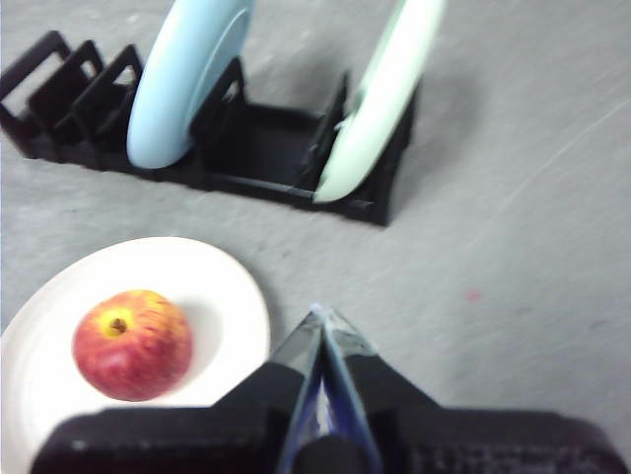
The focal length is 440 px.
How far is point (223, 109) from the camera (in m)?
0.46
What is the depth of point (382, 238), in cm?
39.1
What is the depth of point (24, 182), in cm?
46.0
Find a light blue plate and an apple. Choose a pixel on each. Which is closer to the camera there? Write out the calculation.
Light blue plate: pixel (202, 34), depth ~ 30.4 cm
Apple: pixel (132, 345), depth ~ 27.5 cm
Compare the depths: 27.5 < 30.4
Closer to the camera: apple
